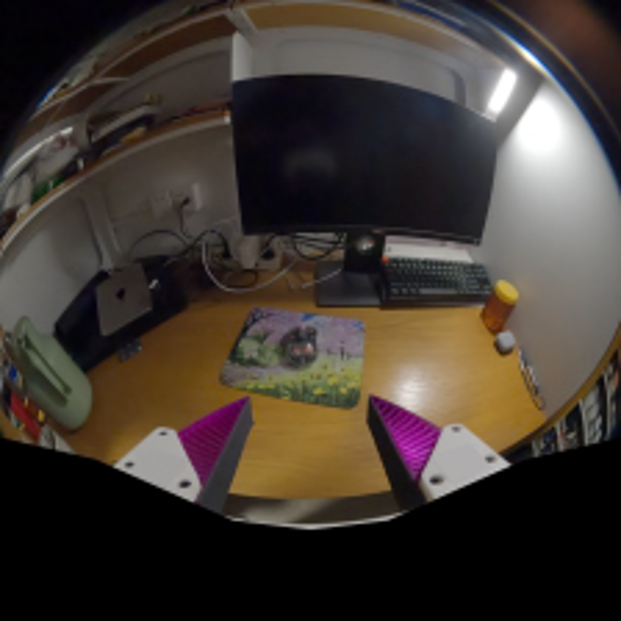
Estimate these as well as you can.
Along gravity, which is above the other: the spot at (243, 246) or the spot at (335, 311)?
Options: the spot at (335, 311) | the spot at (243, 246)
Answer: the spot at (243, 246)
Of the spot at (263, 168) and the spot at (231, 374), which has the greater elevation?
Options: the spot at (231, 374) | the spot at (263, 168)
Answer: the spot at (263, 168)
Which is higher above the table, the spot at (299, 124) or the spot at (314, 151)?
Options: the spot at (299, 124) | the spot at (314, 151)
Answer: the spot at (299, 124)
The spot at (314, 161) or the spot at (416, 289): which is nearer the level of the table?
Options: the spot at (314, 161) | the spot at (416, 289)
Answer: the spot at (416, 289)
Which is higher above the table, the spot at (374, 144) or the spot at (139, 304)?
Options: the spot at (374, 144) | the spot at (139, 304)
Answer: the spot at (374, 144)
